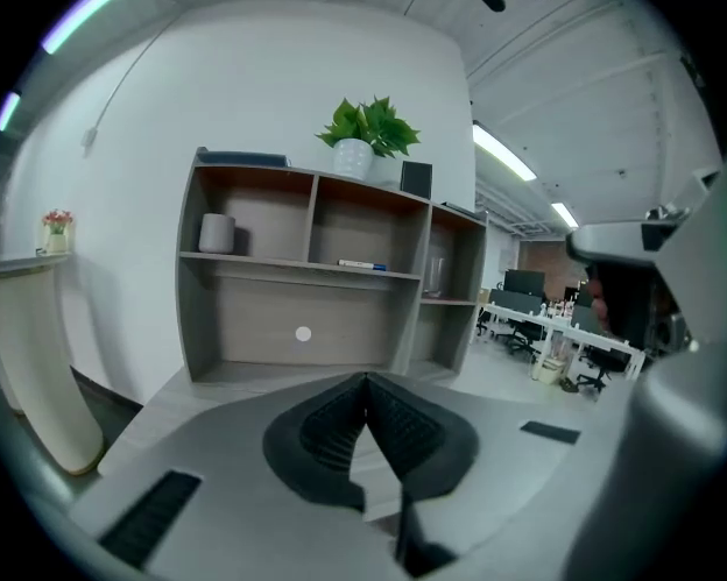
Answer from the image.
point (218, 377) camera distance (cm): 38
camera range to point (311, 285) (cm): 52
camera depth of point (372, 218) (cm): 53
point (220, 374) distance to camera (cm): 40
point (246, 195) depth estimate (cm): 42
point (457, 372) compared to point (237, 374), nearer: point (237, 374)
